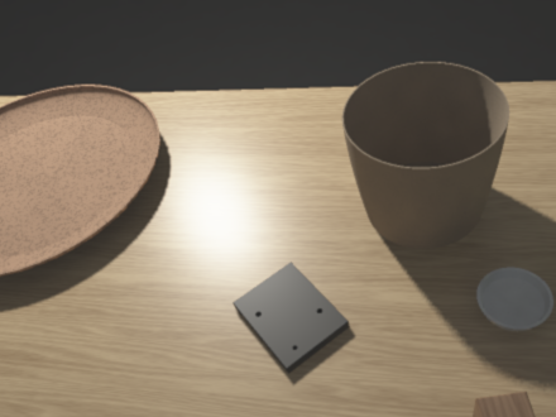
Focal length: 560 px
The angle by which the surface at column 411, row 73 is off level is 88 deg.
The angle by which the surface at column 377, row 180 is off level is 86 deg.
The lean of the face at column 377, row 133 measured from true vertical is 6 deg.
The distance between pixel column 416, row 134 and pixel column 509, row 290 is 16.4 cm.
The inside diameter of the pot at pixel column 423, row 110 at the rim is 12.0 cm.
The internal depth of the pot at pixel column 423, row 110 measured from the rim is 10.1 cm.
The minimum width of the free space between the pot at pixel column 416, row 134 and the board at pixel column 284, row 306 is 7.5 cm.
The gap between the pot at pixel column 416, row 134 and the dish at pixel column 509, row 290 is 4.2 cm.
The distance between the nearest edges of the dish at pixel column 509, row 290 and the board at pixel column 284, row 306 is 9.7 cm.
